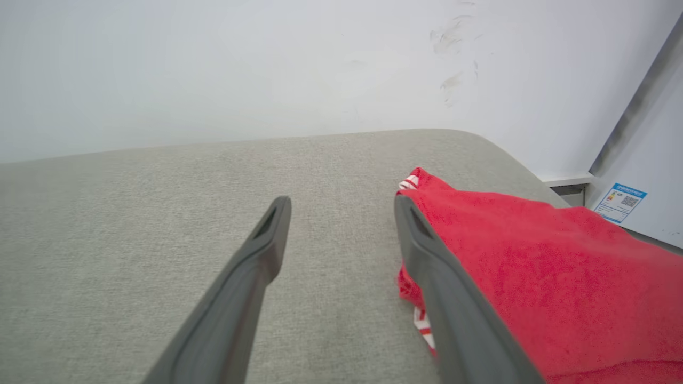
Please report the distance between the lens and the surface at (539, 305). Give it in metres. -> 0.154 m
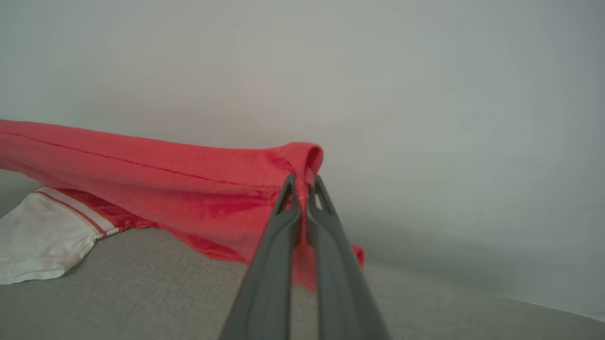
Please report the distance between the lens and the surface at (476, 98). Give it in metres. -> 0.217 m
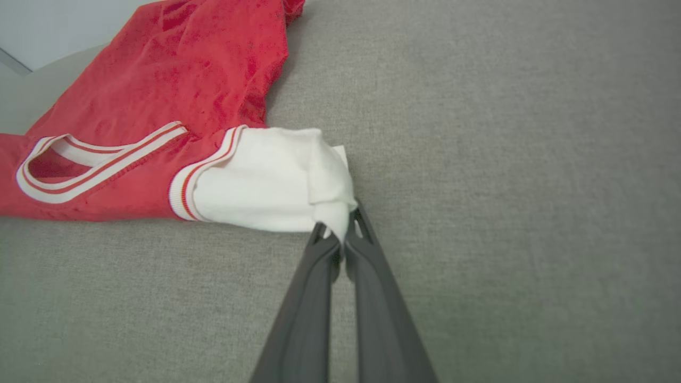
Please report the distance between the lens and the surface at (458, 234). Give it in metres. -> 0.145 m
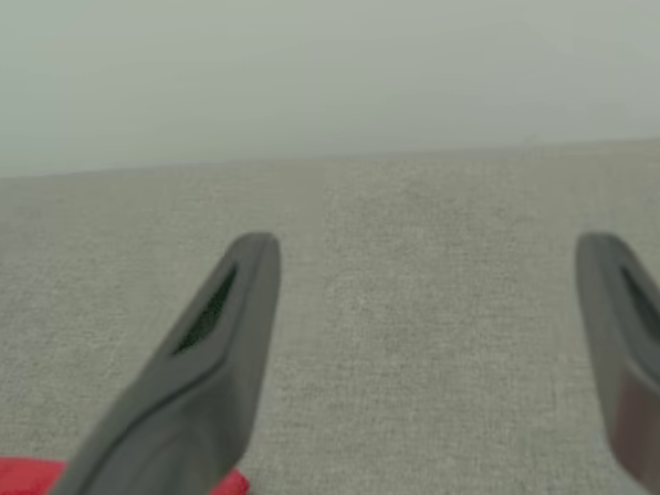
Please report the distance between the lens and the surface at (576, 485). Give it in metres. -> 0.273 m
